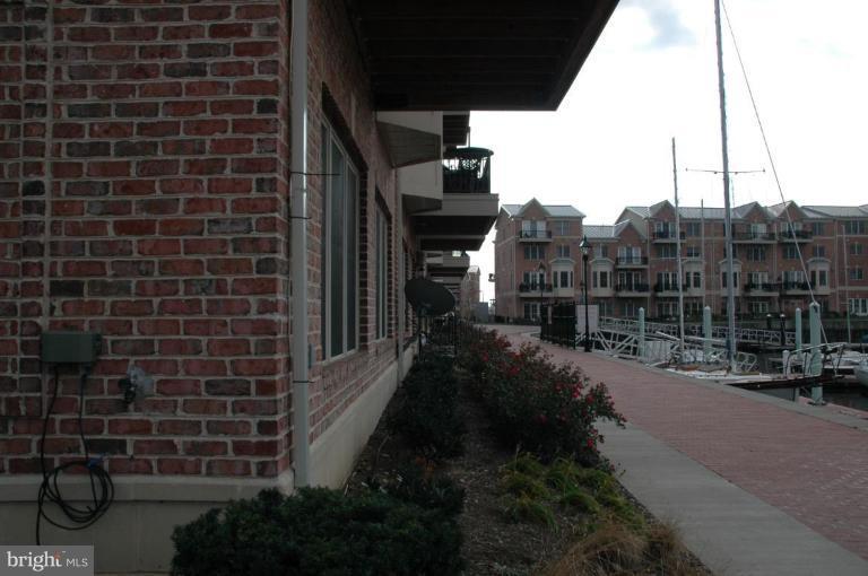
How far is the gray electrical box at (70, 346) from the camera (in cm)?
383.0
